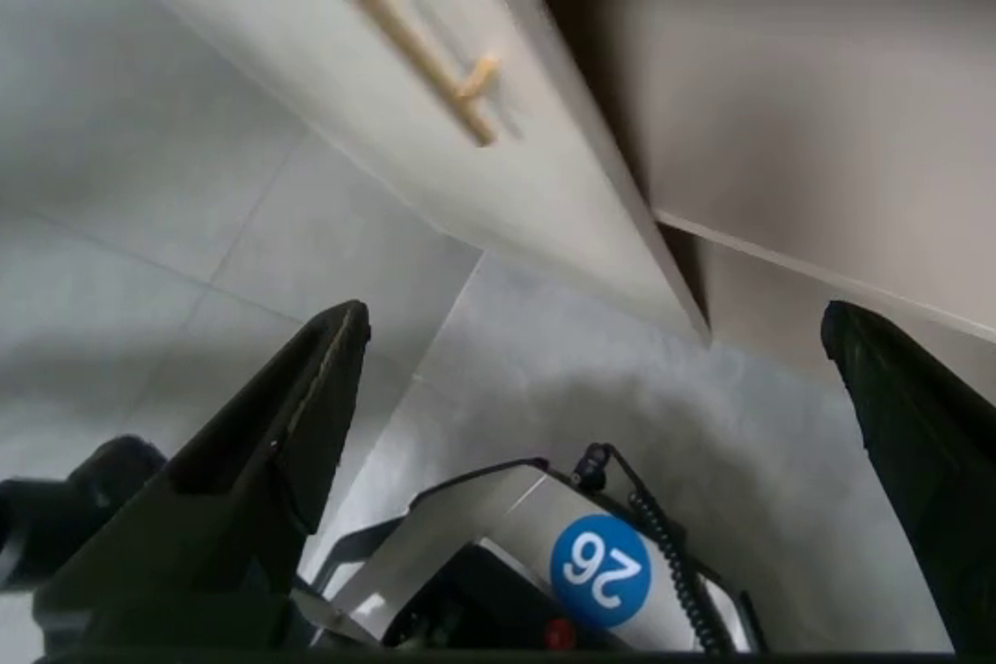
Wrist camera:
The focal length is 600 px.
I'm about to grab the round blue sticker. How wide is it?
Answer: 9.4 cm
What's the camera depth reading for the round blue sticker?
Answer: 54.9 cm
